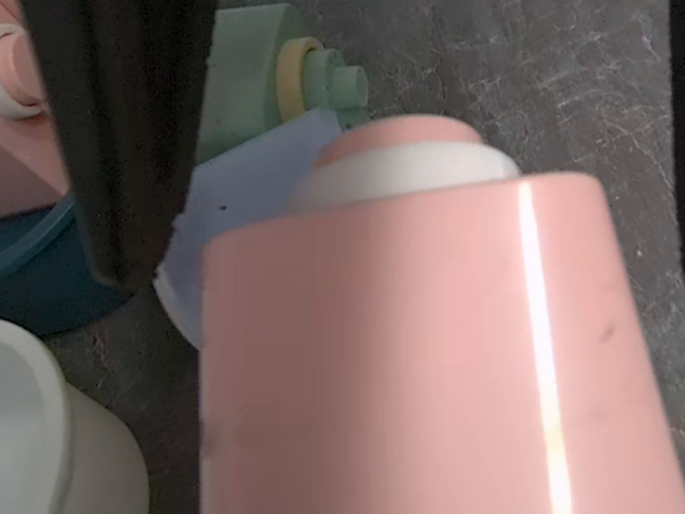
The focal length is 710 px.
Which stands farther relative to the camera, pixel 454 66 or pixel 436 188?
pixel 454 66

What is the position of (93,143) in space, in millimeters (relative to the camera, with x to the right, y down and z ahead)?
(-28, -13, 89)

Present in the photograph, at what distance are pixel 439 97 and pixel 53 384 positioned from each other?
17.6 centimetres

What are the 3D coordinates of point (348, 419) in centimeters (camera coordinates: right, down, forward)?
(0.1, 1.5, 7.5)

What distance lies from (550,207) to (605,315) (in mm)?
13

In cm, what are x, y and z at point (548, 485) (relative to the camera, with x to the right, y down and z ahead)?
(2.1, 2.1, 7.0)

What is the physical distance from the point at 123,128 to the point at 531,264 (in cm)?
5.1

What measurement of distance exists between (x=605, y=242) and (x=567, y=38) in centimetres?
23.4

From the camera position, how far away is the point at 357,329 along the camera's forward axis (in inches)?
3.07

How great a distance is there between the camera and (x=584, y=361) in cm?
7.6

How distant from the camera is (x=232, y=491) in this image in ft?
0.268

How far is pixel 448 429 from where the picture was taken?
7.2 centimetres

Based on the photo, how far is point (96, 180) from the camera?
0.091m

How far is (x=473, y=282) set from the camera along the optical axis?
0.254 feet

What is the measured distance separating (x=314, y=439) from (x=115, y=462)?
18.6 cm

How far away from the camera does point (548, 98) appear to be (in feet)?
0.922

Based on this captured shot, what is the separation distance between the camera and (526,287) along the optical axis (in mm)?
77

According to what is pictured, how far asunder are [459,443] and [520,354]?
0.035 feet

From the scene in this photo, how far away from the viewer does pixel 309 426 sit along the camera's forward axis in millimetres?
77
